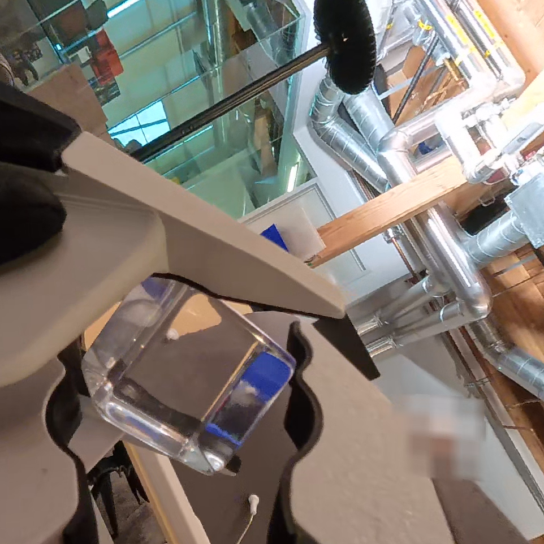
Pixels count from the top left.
(1) Looking at this photo, is the spot at (383,212) or the spot at (34,24) farther from where the picture was taken?
Solution: The spot at (34,24) is more distant.
(2) Tell me the distance from the viewpoint to the spot at (273,326). (in meters) No need to be exact.
Solution: Maybe 0.5m.
(3) Estimate the distance between the camera and the spot at (331,178). (in meters) No need to be exact.
Solution: Looks like 4.6m.
(4) What is the depth value of the spot at (462,44), in meters? No need to be exact.
Solution: Somewhere near 3.1m.
(5) I'm wondering how far the spot at (383,212) is from the spot at (6,458). (in meters) No need to be exact.
Solution: Around 3.1m.
(6) What distance is the spot at (327,409) from the camera at, in meters? No need to be exact.
Solution: That's 0.1m.
